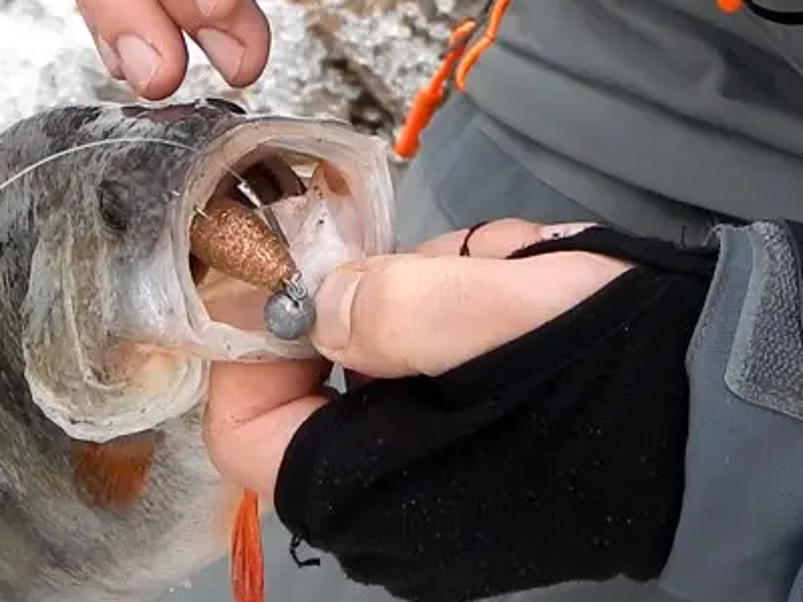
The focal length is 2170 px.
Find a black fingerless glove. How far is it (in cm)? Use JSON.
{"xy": [518, 445], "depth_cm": 48.6}
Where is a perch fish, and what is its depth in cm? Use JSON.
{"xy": [99, 391], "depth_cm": 55.1}
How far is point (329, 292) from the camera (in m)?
0.49
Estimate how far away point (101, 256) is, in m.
0.53
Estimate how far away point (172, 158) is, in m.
0.51
